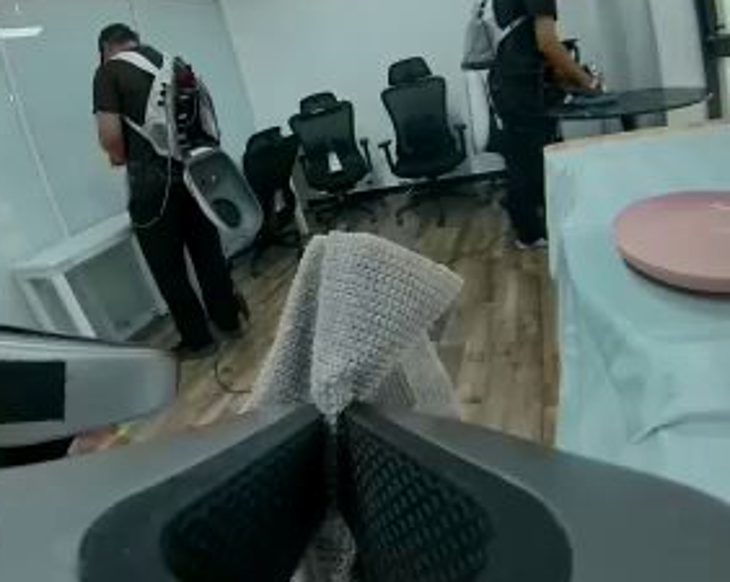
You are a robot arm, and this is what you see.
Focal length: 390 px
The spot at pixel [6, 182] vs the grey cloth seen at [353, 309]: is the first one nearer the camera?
No

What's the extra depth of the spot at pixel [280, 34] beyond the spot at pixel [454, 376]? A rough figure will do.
Approximately 1.7 metres

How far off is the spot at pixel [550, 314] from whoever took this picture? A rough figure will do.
Approximately 1.6 metres

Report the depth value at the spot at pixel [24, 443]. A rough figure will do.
Approximately 0.1 metres

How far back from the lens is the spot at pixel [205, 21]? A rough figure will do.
Approximately 2.9 metres

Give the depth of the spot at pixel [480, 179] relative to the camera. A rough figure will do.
Approximately 3.4 metres

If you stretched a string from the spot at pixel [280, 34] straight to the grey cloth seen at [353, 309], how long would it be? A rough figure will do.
Approximately 4.0 metres

